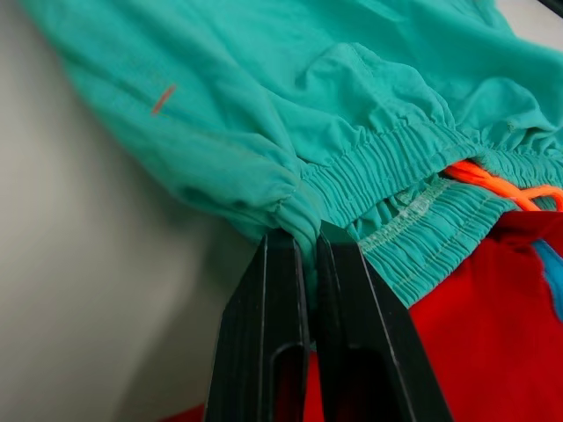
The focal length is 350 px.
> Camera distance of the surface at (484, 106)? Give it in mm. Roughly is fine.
about 182 millimetres
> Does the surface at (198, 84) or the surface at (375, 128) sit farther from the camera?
the surface at (375, 128)
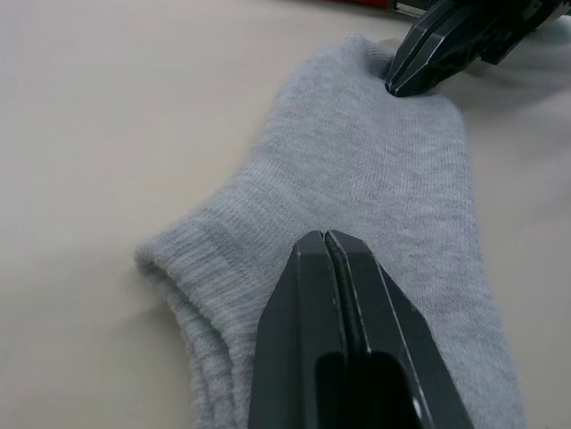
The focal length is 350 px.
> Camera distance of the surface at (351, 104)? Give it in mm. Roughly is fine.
about 143 millimetres
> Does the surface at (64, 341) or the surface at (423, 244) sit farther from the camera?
the surface at (423, 244)
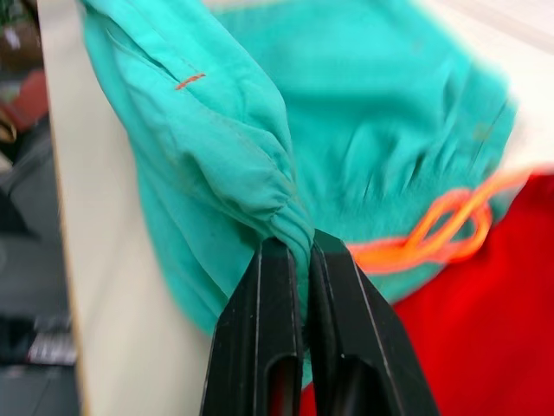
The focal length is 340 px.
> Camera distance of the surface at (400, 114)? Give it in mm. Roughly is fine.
about 193 millimetres
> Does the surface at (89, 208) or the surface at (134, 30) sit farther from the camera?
the surface at (89, 208)
